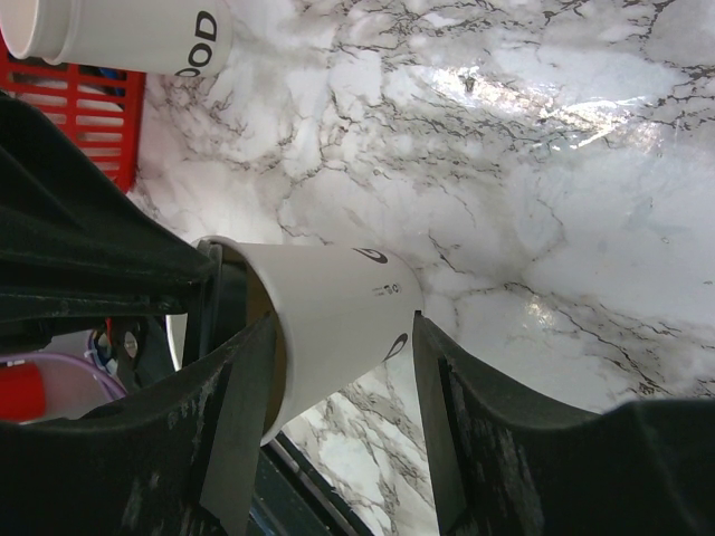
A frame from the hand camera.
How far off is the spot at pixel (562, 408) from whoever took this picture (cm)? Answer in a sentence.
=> In camera coordinates, the spot at pixel (562, 408) has a depth of 7.4 cm.
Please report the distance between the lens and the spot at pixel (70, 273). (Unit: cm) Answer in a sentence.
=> The z-distance from the camera to the spot at pixel (70, 273) is 11.6 cm.
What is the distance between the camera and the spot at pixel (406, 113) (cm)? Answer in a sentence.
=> The depth of the spot at pixel (406, 113) is 24.1 cm.
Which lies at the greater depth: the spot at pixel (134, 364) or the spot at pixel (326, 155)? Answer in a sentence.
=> Comparing the spot at pixel (326, 155) and the spot at pixel (134, 364), the more distant object is the spot at pixel (134, 364).
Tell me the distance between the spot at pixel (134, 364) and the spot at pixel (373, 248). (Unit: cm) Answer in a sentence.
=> From the spot at pixel (134, 364) to the spot at pixel (373, 248) it is 37.4 cm.
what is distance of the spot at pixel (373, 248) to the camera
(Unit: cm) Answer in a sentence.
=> In this image, the depth of the spot at pixel (373, 248) is roughly 26.5 cm.
